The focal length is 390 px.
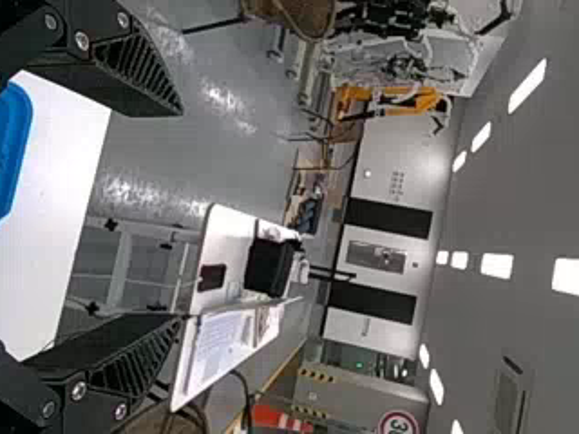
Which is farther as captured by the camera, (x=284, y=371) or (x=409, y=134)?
(x=409, y=134)

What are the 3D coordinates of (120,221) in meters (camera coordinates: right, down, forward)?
(-0.539, 0.014, 1.299)

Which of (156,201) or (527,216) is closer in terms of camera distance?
(156,201)

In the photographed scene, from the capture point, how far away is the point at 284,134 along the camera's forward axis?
3.96 meters

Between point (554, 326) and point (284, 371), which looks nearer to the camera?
point (554, 326)

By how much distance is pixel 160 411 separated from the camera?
1613mm

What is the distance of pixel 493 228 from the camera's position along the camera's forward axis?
202.02 inches

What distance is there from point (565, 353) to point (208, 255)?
2950 mm

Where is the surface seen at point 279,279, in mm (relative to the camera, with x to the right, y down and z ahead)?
(-34, 232, 1465)

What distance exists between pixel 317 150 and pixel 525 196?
263.4cm

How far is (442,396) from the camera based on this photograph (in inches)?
237.33

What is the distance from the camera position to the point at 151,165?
2073 mm

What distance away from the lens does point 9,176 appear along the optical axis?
1.249ft

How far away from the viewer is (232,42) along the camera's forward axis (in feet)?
8.58

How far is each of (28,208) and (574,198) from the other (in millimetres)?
3739

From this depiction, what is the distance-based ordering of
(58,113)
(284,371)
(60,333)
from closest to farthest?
(58,113) < (60,333) < (284,371)

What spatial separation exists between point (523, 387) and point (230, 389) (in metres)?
2.83

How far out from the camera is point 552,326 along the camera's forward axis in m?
3.02

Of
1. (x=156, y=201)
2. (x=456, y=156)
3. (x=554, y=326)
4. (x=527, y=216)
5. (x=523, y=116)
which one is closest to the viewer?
(x=156, y=201)

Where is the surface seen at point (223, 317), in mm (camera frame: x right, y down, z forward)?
(-220, 339, 1343)

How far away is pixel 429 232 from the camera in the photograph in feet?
25.45

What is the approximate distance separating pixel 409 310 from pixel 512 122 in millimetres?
4397

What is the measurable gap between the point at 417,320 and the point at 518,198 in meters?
4.30
